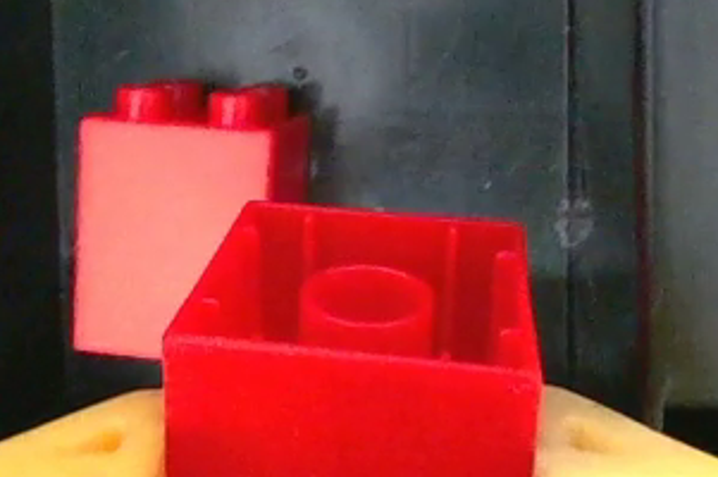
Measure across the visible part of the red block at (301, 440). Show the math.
Physical span ≈ 2.9 cm
Opposite edges: (168, 440), (533, 440)
Span in the image = 533 - 168 = 365 px
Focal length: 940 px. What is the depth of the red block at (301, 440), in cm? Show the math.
Depth = focal length · physical span / span in the image = 940 · 2.9 / 365 = 7.5 cm
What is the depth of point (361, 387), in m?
0.07
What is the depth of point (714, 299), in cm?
9.3
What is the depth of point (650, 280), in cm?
9.5
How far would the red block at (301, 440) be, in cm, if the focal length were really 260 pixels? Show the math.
Depth = focal length · physical span / span in the image = 260 · 2.9 / 365 = 2.1 cm
